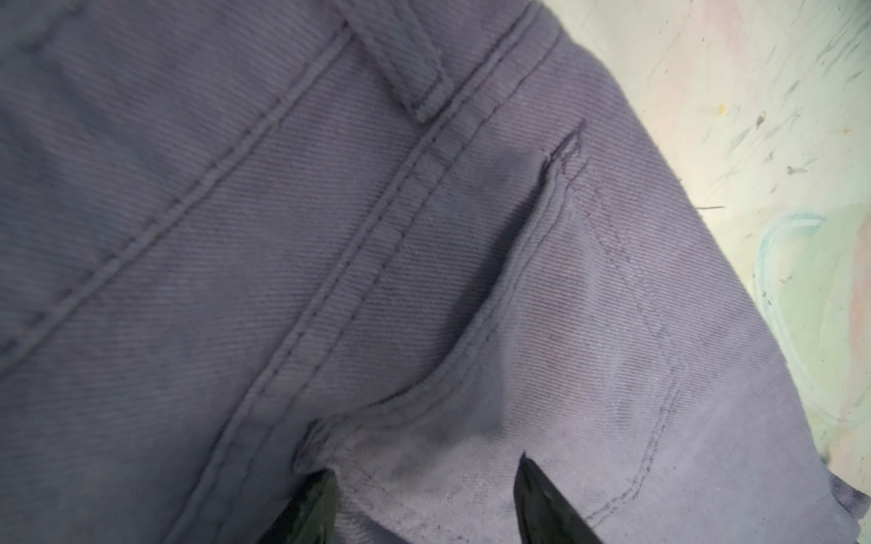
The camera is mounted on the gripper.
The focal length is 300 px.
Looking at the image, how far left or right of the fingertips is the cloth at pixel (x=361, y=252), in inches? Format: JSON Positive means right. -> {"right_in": -0.7}
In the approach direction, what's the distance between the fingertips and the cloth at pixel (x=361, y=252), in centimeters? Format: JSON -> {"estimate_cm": 1.4}
